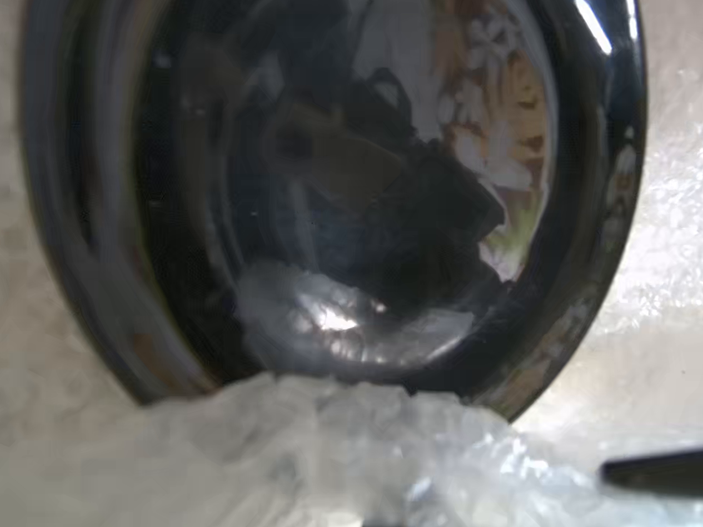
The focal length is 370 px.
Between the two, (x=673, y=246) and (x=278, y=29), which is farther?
(x=673, y=246)

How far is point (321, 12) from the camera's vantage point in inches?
3.13

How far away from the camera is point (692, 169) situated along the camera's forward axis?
0.15 metres

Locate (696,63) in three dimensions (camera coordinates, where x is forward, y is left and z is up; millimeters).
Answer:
(139, -142, 78)

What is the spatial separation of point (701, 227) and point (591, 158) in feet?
0.36

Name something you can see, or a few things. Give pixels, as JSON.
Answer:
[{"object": "black plate", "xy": [329, 174]}]

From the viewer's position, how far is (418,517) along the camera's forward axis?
0.07 m

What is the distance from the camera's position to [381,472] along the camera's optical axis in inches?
3.52

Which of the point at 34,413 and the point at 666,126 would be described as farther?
the point at 666,126

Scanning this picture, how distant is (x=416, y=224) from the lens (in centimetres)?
10.0

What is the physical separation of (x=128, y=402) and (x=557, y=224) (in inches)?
4.90

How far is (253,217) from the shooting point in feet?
0.28

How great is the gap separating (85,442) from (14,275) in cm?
3.7

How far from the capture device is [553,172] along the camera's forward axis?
0.11 meters

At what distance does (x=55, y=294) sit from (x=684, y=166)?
223mm

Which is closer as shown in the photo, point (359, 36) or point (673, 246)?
point (359, 36)

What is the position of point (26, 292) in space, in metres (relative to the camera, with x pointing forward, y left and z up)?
(0.082, 0.063, -0.005)

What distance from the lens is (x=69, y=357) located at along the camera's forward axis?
0.09m
